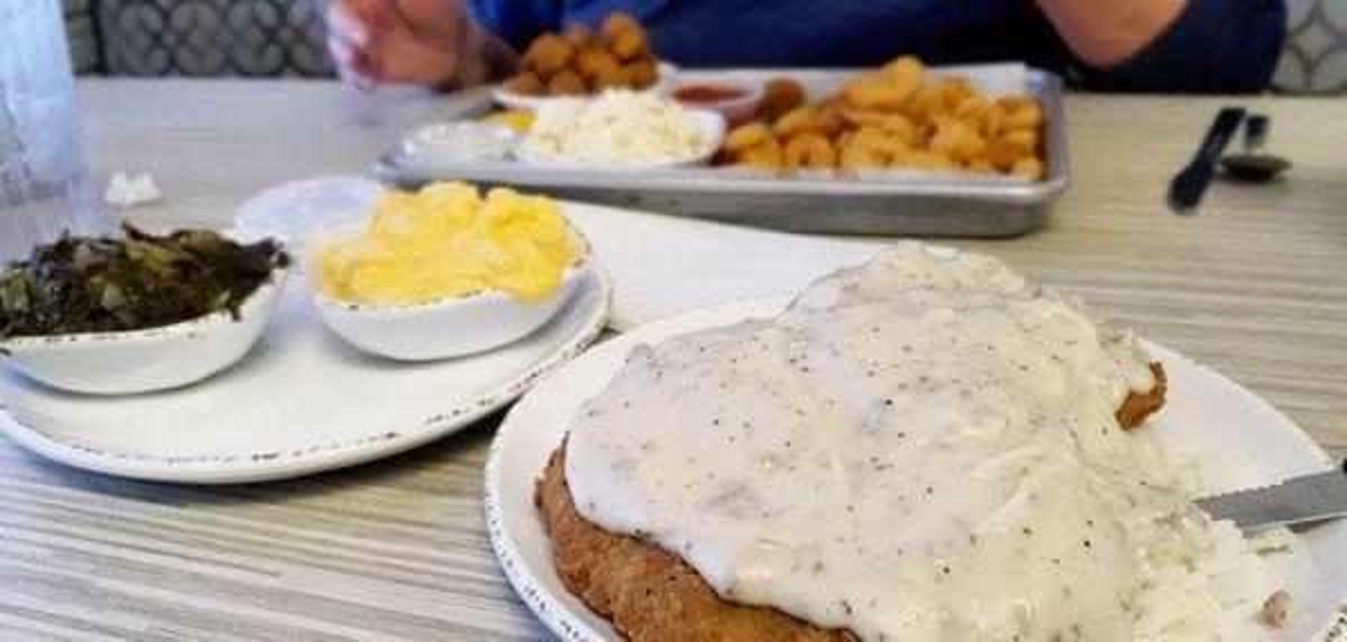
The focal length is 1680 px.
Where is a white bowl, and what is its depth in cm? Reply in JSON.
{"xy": [432, 315], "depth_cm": 60.5}
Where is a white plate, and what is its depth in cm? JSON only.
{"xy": [694, 160], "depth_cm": 80.5}
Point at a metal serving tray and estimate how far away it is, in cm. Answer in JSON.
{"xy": [791, 191], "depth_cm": 74.3}
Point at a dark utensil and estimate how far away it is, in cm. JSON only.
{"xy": [1285, 501], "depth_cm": 50.8}
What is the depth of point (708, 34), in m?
1.076
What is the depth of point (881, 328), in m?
0.535
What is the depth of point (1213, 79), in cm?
94.6
